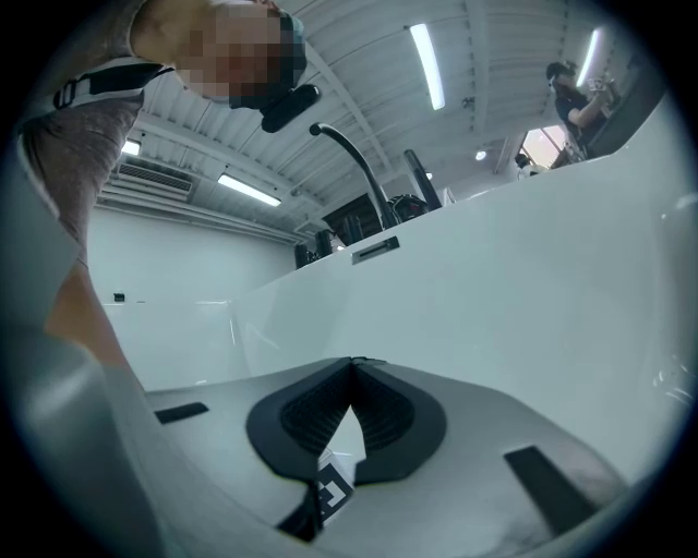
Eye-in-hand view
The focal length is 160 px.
Q1. Distance of the spot at x=207, y=220 from the lens, in centimetres?
A1. 259 cm

Q2. From the camera, how far is the spot at x=308, y=308, in centimetres?
A2. 44 cm

Q3. Is the distance from the camera to the spot at x=459, y=300 smaller than the distance from the camera to the spot at x=285, y=147?
A3. yes

Q4. Measure the spot at x=207, y=220 to the spot at x=264, y=270, straight line. (in centimetres)
A4. 167 cm

